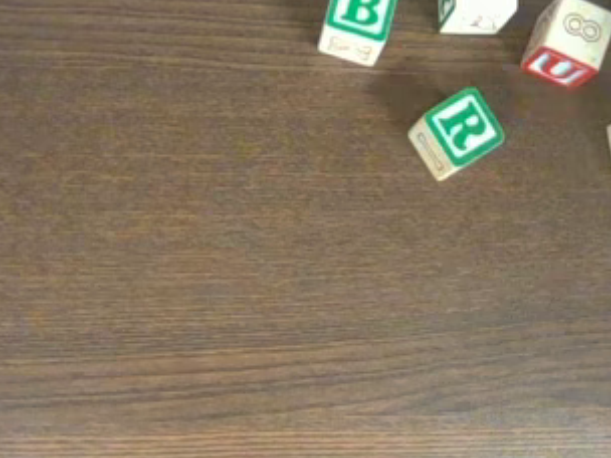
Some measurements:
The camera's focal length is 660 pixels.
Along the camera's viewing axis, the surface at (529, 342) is 322 millimetres out.
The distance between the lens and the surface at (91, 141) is 319 millimetres.
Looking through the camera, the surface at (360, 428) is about 310 millimetres away.
